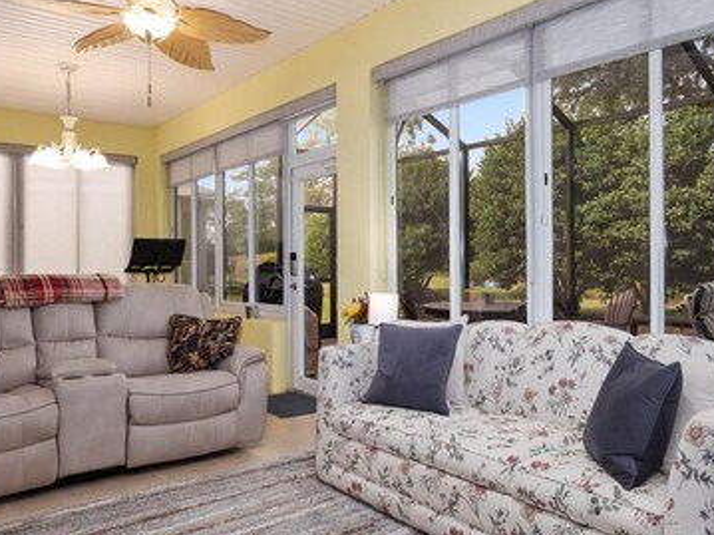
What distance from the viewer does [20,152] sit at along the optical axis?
7444 millimetres

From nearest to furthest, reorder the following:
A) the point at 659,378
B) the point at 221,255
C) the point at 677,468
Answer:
the point at 677,468 → the point at 659,378 → the point at 221,255

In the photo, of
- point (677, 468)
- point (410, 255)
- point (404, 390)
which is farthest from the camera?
point (410, 255)

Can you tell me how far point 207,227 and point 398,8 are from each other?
3779 mm

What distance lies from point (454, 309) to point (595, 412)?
1766 mm

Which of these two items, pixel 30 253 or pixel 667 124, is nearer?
pixel 667 124

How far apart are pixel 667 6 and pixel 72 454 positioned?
11.8 feet

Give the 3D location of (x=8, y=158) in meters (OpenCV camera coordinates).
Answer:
(-3.74, -1.19, 7.43)

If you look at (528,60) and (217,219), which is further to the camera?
(217,219)

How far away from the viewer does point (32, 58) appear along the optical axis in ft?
18.5

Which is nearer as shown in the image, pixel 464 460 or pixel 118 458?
pixel 464 460

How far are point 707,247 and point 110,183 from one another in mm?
6992

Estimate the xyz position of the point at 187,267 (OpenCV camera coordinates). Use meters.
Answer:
(-1.91, 0.00, 7.67)

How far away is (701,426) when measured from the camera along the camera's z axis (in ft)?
5.72

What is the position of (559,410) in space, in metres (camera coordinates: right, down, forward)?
(0.90, 0.63, 2.79)

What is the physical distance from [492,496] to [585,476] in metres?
0.39

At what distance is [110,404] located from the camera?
359 centimetres

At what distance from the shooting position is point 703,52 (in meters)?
2.66

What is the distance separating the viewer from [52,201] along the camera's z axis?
761 cm

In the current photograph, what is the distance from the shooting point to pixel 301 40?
510 centimetres

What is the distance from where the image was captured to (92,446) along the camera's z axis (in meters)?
3.54

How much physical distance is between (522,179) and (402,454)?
165 centimetres

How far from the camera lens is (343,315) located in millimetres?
4664
